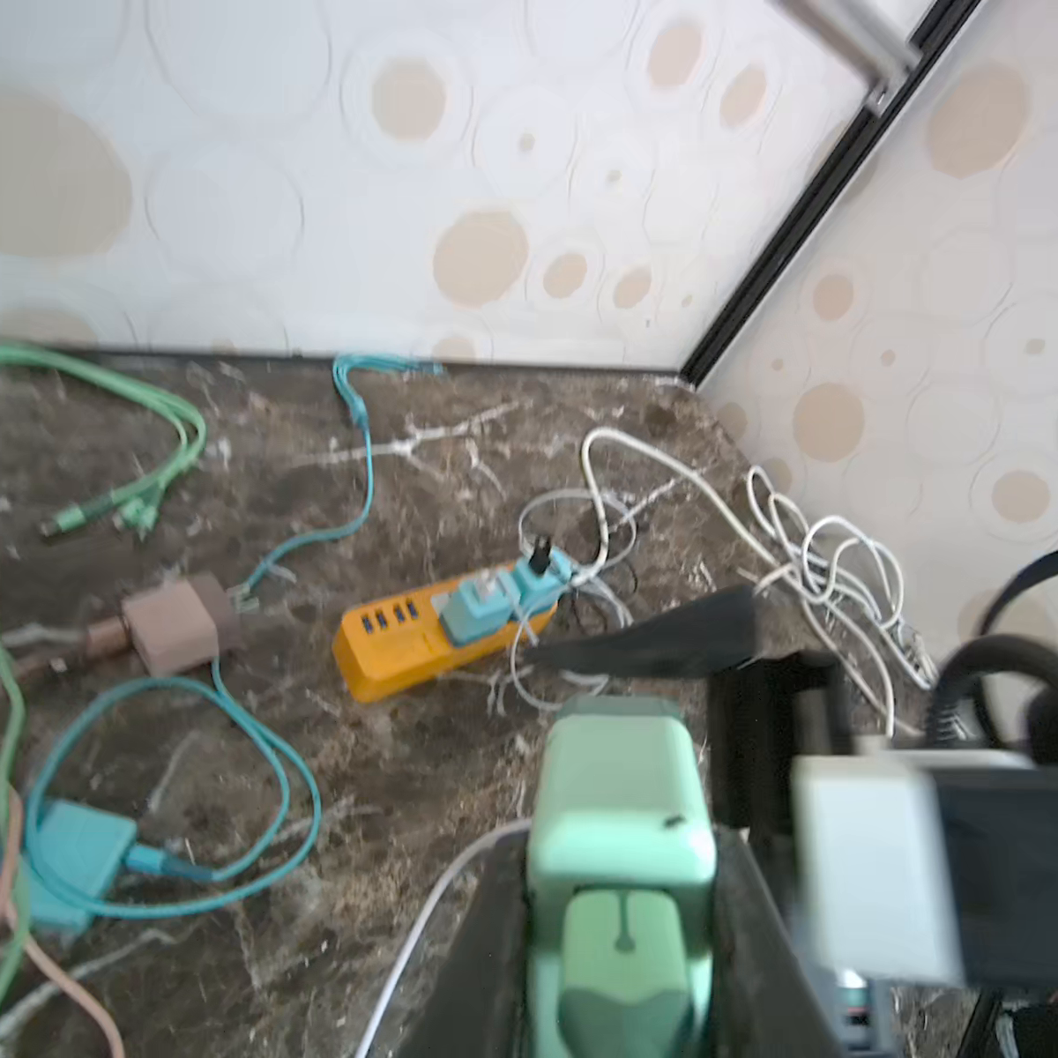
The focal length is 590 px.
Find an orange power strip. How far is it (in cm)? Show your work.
Position in the image: (396, 648)
Endpoints: (406, 593), (438, 673)
Size in the image = √((438 - 406)² + (673 - 593)²) = 86 px
Real size ≈ 5.6 cm
Depth = focal length × real size / size in the image = 590 × 5.6 / 86 = 38.4 cm
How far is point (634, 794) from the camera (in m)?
0.082
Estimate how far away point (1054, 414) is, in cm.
65.9
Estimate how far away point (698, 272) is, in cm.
80.3
